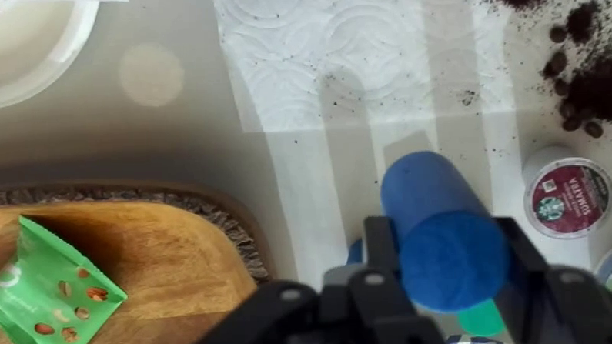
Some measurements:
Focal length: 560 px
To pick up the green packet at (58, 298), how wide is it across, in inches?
3.1in
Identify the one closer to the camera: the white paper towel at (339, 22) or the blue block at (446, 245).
the blue block
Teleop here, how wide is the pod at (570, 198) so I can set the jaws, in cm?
4.8cm
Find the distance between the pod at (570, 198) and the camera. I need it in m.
0.314m
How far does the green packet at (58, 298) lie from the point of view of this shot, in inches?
15.7in
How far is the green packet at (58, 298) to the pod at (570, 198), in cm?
34.5cm
